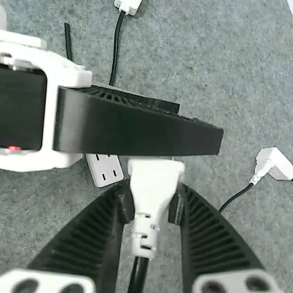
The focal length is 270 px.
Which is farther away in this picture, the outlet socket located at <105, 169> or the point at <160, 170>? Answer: outlet socket located at <105, 169>
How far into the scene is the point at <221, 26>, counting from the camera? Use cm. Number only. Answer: 38.7
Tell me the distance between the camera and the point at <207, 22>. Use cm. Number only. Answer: 38.0
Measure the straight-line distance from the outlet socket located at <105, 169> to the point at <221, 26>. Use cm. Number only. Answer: 26.2
